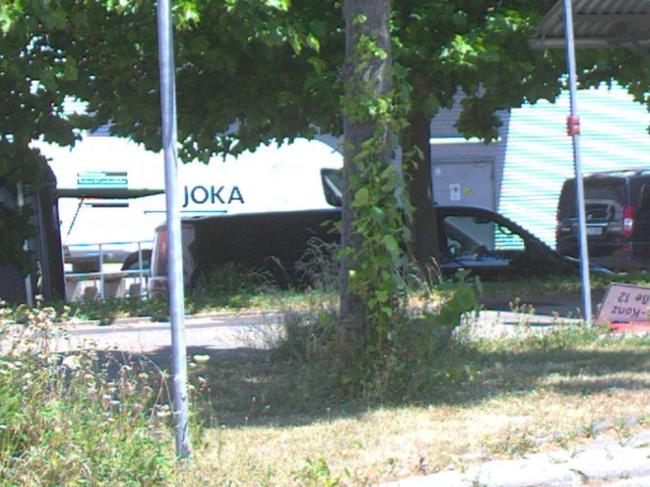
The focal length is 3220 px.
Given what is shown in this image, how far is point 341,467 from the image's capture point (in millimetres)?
13160

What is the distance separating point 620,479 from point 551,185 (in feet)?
149

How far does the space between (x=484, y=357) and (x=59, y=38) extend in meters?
7.62

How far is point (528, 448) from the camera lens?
1432cm

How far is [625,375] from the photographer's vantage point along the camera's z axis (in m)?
18.7

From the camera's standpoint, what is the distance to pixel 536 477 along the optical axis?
13.4 meters

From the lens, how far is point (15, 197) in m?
30.7

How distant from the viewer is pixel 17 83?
28.5 m

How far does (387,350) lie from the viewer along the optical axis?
1704 cm

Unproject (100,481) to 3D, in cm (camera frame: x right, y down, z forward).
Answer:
(-89, 94, 1276)

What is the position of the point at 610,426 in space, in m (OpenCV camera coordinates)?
(1.34, 0.86, 15.20)

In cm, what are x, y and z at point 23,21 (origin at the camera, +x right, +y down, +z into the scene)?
(-229, -168, 2436)

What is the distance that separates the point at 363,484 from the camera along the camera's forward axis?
13.1 meters

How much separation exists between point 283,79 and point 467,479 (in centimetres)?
1606

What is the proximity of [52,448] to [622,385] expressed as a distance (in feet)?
18.3

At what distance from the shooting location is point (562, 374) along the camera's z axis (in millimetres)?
18850
